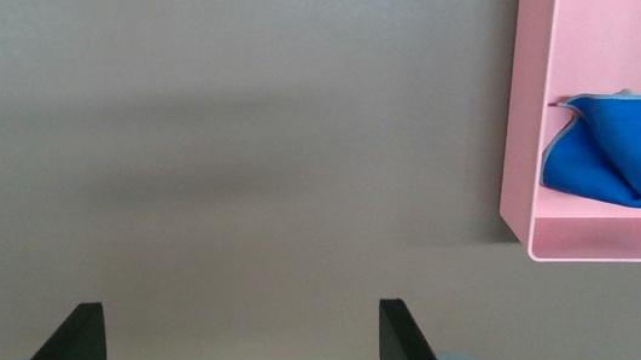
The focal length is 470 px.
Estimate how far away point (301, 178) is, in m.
0.616
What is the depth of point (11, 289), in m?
0.680
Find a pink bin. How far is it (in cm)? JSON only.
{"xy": [587, 33], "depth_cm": 55.4}
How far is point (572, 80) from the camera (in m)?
0.568
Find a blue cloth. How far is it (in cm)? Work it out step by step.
Position in the image: (602, 158)
Edge pixels: (599, 96), (599, 199)
Size in the image = 199 - 96 = 103 px
Actual size: about 12.0 cm
Distance from the camera = focal length * actual size / size in the image = 470 * 12.0 / 103 = 54.8 cm
